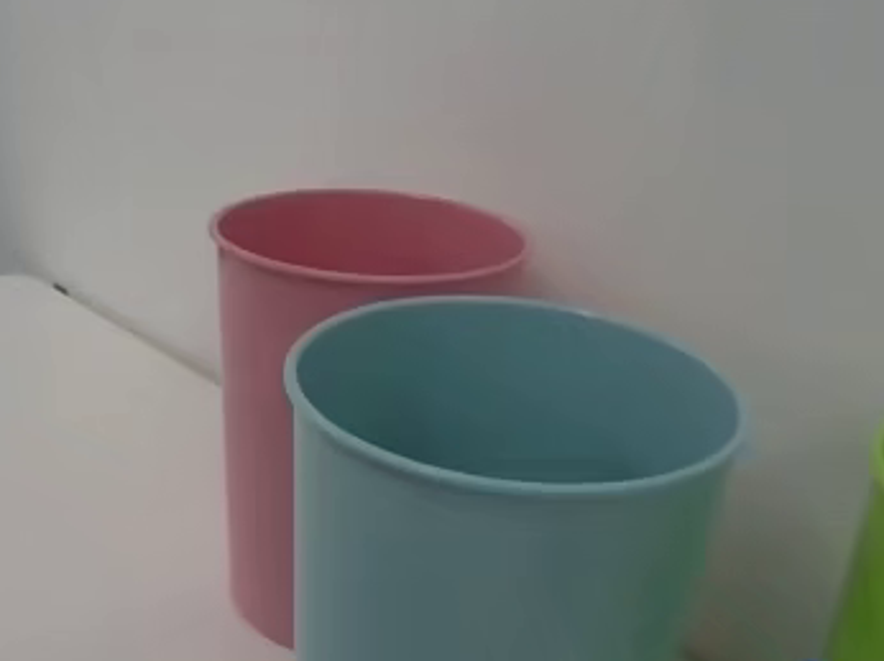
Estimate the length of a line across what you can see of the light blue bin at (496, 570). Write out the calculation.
Real size ~ 13.7 cm
Opposite edges: (297, 631), (678, 631)
Size in the image = 678 - 297 = 381 px
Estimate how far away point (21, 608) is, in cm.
55.7
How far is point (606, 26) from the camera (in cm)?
49.8
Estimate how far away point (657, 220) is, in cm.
50.9
